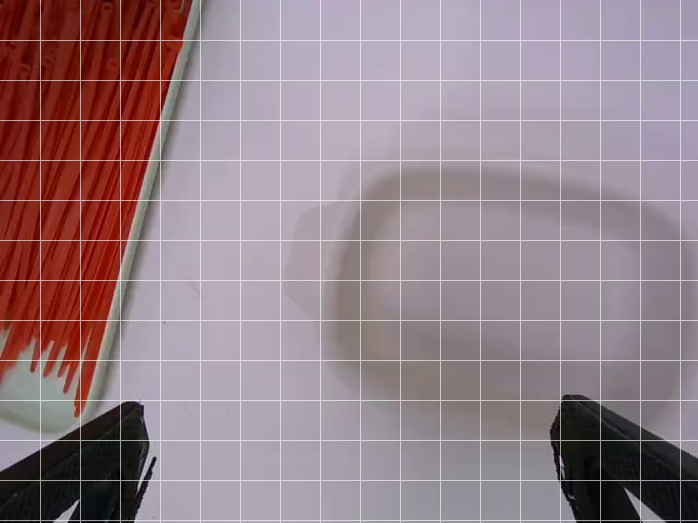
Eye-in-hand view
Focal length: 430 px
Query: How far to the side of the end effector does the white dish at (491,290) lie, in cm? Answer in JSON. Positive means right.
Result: {"right_cm": 8.5}
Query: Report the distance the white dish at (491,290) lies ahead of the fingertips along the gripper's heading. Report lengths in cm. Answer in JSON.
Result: {"result_cm": 15.9}
